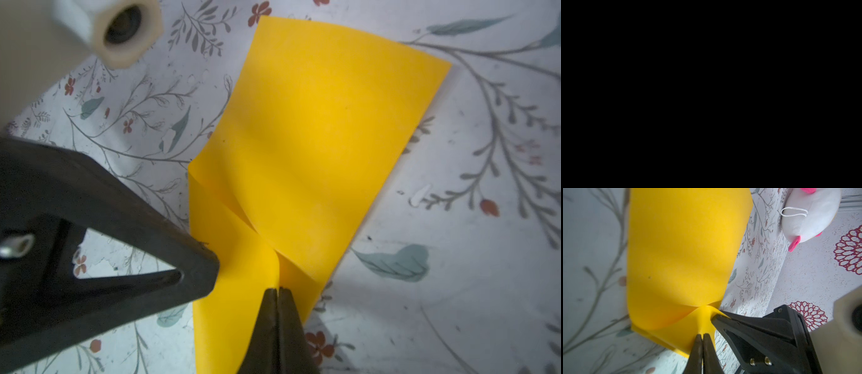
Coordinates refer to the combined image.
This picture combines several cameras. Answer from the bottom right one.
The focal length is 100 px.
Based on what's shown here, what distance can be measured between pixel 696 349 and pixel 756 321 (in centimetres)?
7.3

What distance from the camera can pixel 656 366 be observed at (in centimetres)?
8.2

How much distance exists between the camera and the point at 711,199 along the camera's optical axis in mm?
74

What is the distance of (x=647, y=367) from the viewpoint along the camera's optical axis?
0.075 meters

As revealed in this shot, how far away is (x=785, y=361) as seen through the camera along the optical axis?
8.9cm

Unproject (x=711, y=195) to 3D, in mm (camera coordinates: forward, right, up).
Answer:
(73, 6, 56)

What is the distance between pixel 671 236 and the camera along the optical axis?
0.199 feet

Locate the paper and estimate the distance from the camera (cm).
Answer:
(684, 252), 7.0 cm

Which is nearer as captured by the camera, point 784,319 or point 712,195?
point 712,195

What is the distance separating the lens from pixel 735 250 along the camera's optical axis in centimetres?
12.3

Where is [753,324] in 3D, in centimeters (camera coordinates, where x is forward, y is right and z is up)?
(10.8, 5.1, -4.3)

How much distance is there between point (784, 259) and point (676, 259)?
0.744 metres

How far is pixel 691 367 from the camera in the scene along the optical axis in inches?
2.34

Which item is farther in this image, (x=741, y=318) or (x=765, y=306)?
(x=765, y=306)

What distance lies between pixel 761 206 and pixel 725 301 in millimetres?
135

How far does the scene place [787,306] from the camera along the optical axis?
0.131 metres

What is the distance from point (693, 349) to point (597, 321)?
56 millimetres

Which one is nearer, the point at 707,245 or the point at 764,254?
the point at 707,245
